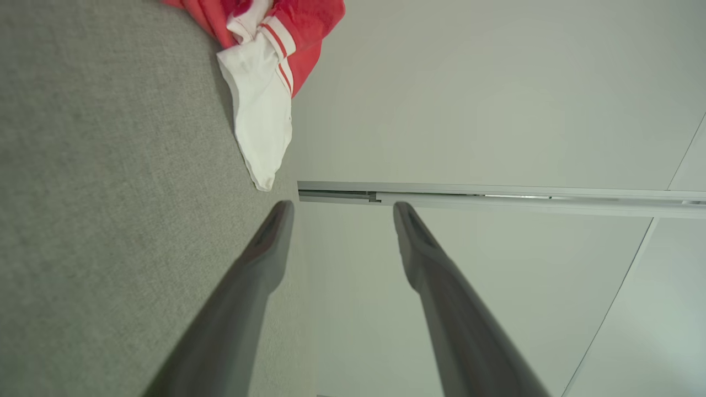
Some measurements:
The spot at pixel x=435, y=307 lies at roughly 6.9 cm from the camera.
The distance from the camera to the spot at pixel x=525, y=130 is 65.9 cm.
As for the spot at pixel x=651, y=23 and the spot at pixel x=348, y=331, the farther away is the spot at pixel x=348, y=331.
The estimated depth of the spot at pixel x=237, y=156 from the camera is 22.9 cm.
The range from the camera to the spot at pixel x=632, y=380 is 97.7 cm.
